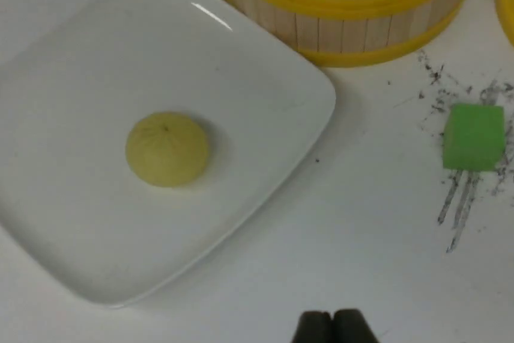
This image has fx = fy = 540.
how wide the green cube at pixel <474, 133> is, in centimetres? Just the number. 4
